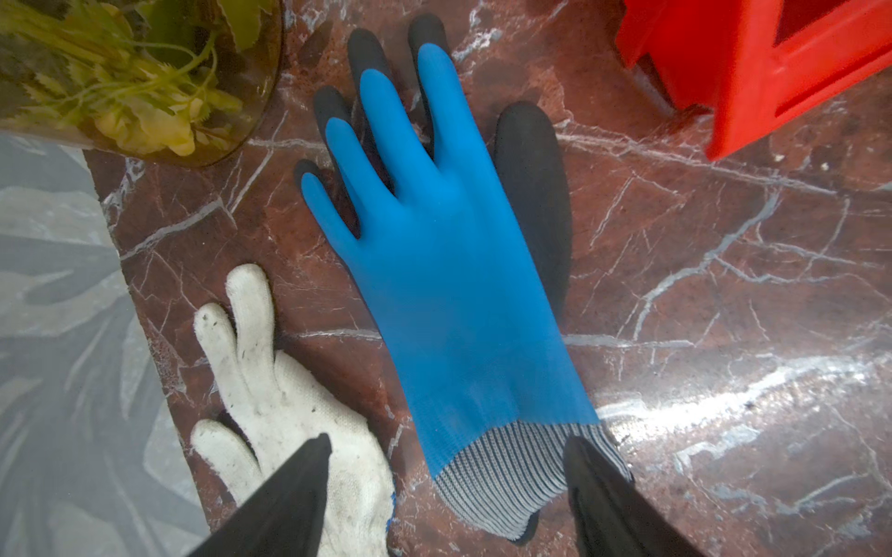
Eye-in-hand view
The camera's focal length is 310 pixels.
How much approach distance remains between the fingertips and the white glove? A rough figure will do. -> 0.07 m.
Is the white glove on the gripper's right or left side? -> Left.
